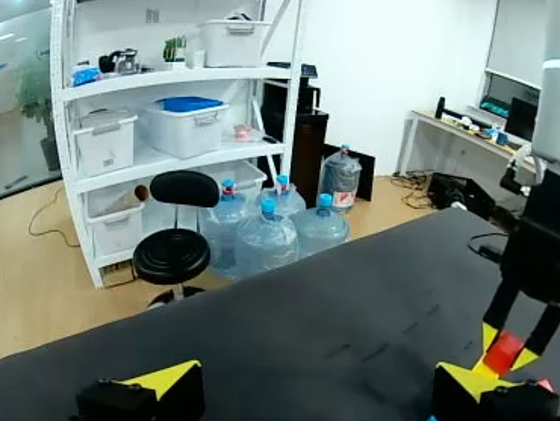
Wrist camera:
**the camera and point (x=161, y=165) less than 2 m apart? Yes or no?**
yes

**If you measured from the camera, how much farther would point (x=513, y=52) be than point (x=140, y=196)? Answer in m.**
0.77

**Range to point (x=341, y=111)? Answer in m.**
2.27

**How far is point (x=527, y=180) from where the picture was taken? Answer in m.**
2.10

